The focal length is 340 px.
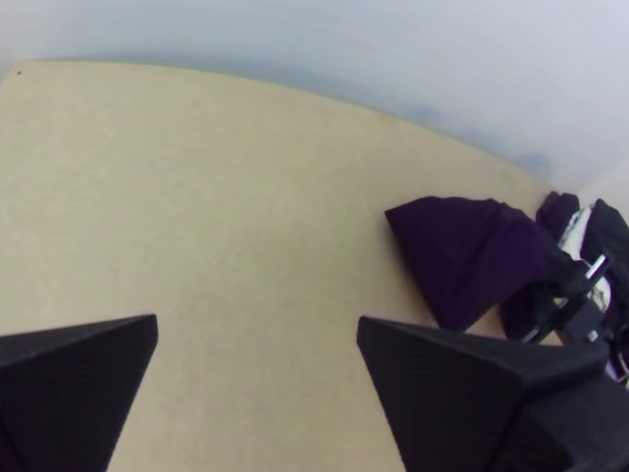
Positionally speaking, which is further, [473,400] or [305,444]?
[305,444]

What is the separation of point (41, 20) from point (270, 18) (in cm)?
32.1

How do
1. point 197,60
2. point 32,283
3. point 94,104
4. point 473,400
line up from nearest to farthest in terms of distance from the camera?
point 473,400
point 32,283
point 94,104
point 197,60

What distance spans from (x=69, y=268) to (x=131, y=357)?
26.0 cm

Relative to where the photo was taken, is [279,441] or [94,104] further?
[94,104]

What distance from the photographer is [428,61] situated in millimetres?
463

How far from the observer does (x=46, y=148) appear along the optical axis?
0.29 m

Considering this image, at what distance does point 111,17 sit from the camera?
1.031 ft

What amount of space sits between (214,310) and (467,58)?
0.52 metres

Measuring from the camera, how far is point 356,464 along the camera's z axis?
298 millimetres

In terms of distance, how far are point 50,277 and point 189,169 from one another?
0.628 ft

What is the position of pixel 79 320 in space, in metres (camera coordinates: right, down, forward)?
(-0.213, 0.080, 0.251)

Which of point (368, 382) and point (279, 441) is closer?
point (279, 441)

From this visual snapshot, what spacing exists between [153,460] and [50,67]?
517 millimetres

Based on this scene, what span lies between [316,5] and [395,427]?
1.475 ft

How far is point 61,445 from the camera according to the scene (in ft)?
0.14

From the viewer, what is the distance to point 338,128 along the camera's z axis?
0.46 meters

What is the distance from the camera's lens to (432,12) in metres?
0.38

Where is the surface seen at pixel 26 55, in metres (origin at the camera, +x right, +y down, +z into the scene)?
(-0.409, -0.278, 0.310)

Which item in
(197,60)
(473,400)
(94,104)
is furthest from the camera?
(197,60)

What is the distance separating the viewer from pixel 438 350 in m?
0.07

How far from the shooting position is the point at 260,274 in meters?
0.34

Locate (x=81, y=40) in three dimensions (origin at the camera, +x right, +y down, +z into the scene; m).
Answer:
(-0.308, -0.279, 0.330)
